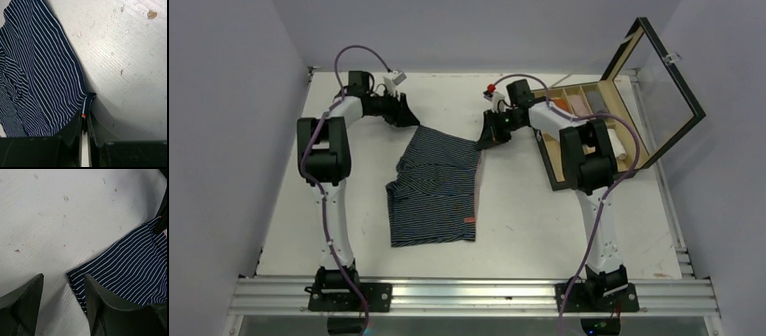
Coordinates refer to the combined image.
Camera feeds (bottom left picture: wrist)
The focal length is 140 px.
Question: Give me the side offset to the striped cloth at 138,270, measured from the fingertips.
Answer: Looks like 12.2 cm to the right.

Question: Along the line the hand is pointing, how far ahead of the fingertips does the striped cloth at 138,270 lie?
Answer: About 4.9 cm, forward only.

